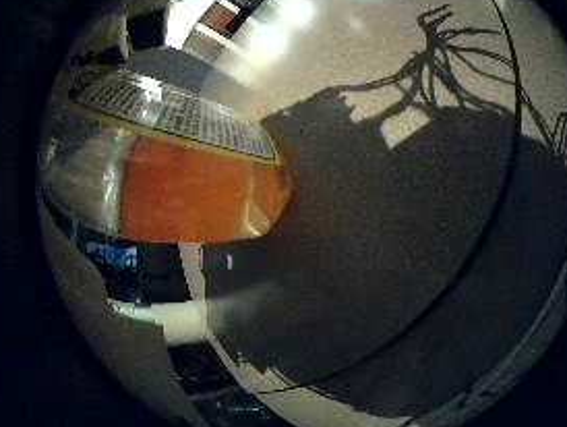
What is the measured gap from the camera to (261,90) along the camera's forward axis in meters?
0.11

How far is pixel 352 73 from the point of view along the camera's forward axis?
2.04 inches

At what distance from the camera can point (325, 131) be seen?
63 mm

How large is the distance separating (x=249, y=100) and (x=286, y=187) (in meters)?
0.11

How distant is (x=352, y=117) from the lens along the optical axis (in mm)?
53

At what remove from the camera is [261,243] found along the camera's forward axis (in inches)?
3.77

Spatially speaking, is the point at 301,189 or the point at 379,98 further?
the point at 301,189

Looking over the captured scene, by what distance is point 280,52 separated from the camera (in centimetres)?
10.1

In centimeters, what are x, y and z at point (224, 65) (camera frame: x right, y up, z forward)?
(-17.8, 35.4, 27.7)

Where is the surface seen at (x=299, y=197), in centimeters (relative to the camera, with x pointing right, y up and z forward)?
(0.7, 0.7, 7.4)

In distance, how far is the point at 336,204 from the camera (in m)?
0.06

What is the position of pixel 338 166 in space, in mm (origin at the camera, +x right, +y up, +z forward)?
(22, 19, 59)

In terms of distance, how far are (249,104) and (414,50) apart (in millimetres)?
138

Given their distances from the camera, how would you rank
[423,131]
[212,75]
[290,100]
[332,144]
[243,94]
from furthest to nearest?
[212,75] > [243,94] > [290,100] > [332,144] > [423,131]

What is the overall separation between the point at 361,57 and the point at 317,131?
0.05 meters

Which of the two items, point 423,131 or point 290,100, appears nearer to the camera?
point 423,131

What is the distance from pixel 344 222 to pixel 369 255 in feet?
0.05

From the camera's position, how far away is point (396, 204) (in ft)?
0.14

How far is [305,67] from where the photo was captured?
0.08 m

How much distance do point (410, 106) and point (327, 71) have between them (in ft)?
0.19

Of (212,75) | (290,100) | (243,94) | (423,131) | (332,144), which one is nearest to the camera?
(423,131)

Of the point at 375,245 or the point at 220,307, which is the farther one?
the point at 220,307
